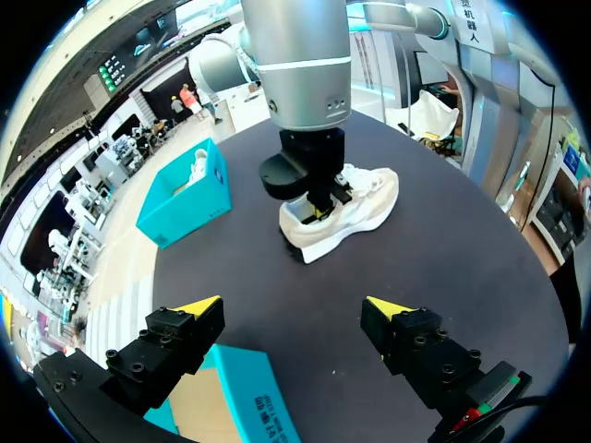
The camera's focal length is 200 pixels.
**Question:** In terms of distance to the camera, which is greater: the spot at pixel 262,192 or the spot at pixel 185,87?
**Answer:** The spot at pixel 185,87, I'd say.

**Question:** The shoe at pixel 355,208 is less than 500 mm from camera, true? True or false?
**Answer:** true

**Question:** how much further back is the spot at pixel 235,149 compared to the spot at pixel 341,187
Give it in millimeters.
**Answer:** I'd say 579 mm.

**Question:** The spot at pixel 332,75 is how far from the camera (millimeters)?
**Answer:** Estimated at 136 mm.

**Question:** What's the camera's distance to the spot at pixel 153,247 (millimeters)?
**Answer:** 1988 mm, roughly.

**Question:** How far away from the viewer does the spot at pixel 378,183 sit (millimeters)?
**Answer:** Roughly 354 mm.

